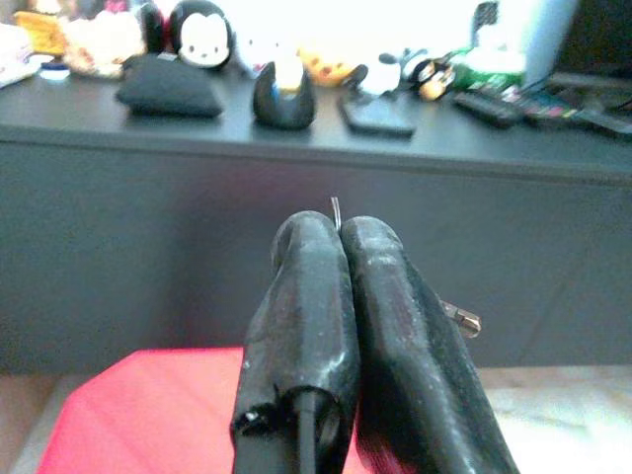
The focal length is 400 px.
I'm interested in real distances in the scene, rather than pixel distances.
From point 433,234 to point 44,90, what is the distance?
45.5 centimetres

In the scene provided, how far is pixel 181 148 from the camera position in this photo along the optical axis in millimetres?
376

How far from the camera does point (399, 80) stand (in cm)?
65.4

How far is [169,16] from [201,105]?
266 millimetres

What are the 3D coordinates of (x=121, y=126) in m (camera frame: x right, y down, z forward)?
(-0.179, -0.096, 0.372)

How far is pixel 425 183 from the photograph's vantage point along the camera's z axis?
431 millimetres

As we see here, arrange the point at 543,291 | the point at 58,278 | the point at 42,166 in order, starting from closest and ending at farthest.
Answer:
the point at 42,166 < the point at 58,278 < the point at 543,291

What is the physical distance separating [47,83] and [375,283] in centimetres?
52.2

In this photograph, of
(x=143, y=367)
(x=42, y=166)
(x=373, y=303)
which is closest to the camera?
(x=373, y=303)

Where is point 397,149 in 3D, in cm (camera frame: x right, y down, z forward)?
(8.6, -8.3, 41.5)

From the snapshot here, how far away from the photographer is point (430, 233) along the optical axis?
0.47 metres

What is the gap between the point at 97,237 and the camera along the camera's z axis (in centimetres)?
41.6

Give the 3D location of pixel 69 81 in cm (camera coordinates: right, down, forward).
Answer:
(-28.2, -17.1, 46.0)

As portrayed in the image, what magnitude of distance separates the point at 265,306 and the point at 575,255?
1.895 feet

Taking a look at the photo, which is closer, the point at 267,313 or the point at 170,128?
the point at 267,313

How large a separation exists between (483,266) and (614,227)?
6.87 inches

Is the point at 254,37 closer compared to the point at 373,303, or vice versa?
the point at 373,303

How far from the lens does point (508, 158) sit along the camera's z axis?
444mm

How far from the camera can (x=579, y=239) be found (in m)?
0.51

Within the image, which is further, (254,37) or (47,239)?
(254,37)

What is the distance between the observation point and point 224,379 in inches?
11.23

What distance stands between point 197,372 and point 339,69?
506mm

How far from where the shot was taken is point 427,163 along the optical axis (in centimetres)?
42.0
